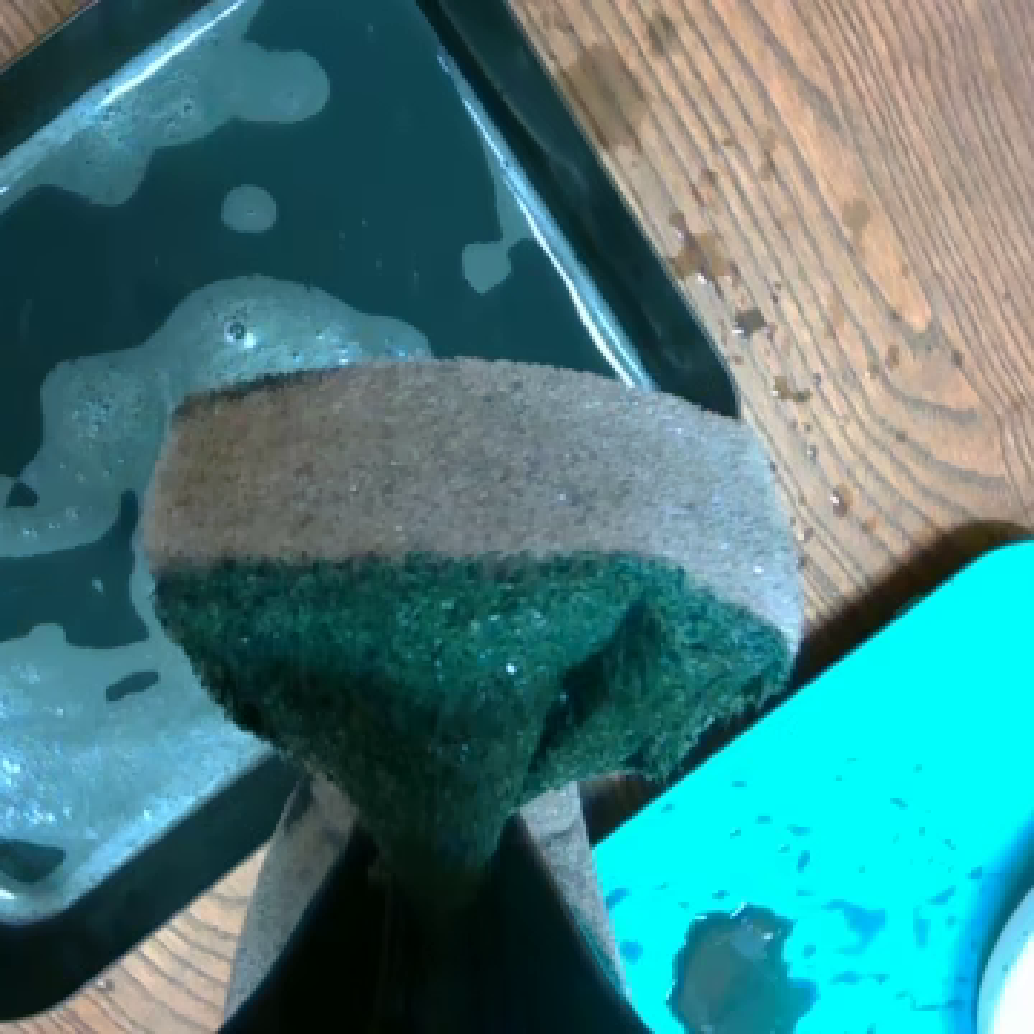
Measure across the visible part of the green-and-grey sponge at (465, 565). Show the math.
Real size ~ 4.8 cm
Endpoints: (226, 707), (718, 416)
Apparent size = sqrt((718 - 226)**2 + (707 - 416)**2) = 572 px
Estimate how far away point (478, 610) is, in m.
0.067
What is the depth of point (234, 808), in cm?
27.3
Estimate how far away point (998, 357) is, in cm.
32.2
